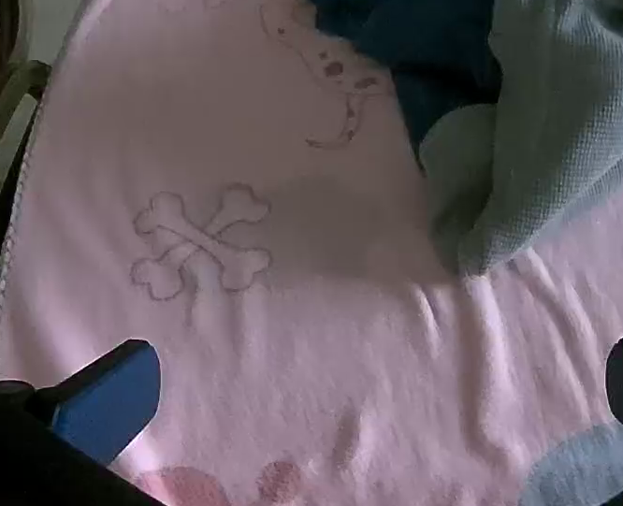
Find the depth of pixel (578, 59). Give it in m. about 0.324 meters
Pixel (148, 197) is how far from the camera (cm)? about 41.6 centimeters
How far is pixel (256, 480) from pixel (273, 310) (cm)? about 9.3 centimeters
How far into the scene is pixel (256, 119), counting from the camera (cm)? about 44.9 centimeters
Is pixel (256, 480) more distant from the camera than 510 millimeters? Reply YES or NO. NO
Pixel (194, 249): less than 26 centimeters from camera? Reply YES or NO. NO
